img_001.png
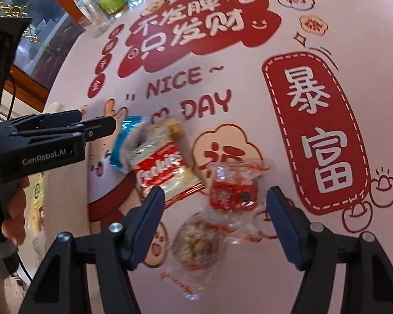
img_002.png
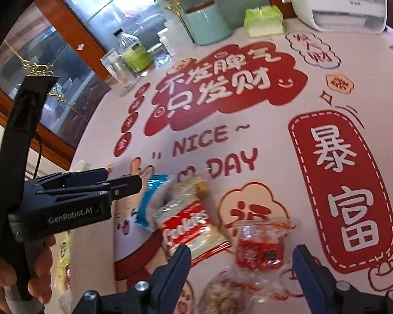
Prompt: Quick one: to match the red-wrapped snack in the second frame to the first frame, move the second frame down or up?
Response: up

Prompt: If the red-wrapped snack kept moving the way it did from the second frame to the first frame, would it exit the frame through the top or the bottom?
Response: the top

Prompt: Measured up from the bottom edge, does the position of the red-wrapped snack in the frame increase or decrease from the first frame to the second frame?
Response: decrease

